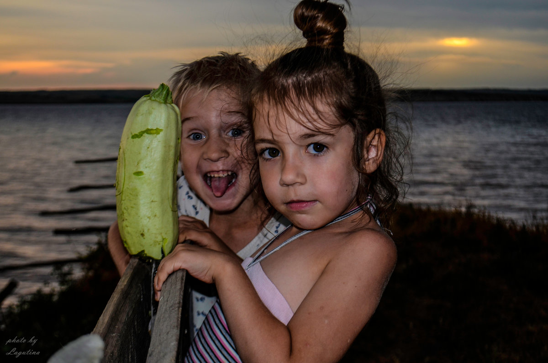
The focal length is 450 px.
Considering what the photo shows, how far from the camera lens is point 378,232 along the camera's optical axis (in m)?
1.87

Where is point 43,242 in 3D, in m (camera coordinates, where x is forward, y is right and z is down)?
(12.79, -6.56, 1.74)

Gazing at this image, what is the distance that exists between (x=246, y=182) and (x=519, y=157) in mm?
38483

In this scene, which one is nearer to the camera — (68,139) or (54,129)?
(68,139)

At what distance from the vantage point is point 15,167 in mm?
28438

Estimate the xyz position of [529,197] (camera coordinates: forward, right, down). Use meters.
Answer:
(20.11, 11.43, 0.72)

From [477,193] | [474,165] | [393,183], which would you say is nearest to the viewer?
[393,183]

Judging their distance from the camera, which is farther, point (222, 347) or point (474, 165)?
point (474, 165)

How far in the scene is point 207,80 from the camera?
9.52ft

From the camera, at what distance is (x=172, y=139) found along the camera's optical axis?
6.04 feet

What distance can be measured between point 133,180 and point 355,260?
37.0 inches

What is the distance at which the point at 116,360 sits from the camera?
1.08 meters

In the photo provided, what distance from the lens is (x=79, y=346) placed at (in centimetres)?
63

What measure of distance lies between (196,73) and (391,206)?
4.99 ft

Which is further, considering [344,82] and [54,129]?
[54,129]

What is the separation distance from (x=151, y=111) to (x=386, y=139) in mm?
1205

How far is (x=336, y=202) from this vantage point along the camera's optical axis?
1974 millimetres

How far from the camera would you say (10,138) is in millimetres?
55312

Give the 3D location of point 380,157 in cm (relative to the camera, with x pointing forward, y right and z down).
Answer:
(219, 52, -12)

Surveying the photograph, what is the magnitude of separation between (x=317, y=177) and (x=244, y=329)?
2.27ft

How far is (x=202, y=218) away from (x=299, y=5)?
5.77 feet

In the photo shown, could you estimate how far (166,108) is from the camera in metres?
1.83

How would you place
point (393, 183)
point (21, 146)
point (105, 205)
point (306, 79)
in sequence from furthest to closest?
1. point (21, 146)
2. point (105, 205)
3. point (393, 183)
4. point (306, 79)
